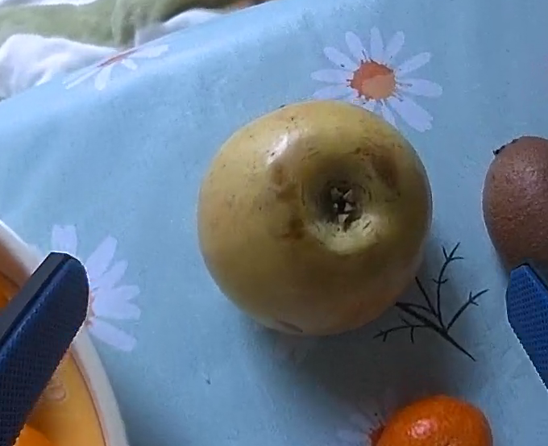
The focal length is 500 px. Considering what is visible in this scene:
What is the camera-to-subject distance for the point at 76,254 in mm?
186

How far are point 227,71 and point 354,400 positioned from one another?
140 mm

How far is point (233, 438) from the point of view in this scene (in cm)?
16.3

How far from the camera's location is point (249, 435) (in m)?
0.163

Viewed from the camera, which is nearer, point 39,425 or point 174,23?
point 39,425

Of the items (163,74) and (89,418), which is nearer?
(89,418)

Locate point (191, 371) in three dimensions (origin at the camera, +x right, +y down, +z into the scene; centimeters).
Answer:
(-2.9, 5.4, 17.1)

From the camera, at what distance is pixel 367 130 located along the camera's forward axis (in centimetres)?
12.9

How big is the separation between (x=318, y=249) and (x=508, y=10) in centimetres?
16.5

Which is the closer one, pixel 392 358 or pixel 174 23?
pixel 392 358

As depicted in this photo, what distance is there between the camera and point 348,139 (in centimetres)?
12.6

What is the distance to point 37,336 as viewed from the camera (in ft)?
0.297

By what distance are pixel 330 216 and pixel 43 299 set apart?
7.2 cm

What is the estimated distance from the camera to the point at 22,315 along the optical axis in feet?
0.289

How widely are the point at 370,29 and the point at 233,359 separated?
0.485 feet

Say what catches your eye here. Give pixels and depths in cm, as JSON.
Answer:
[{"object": "big yellow pear", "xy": [313, 217], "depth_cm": 12.4}]

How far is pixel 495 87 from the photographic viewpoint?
19.1 centimetres

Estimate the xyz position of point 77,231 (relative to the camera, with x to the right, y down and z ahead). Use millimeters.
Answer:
(-78, 6, 188)
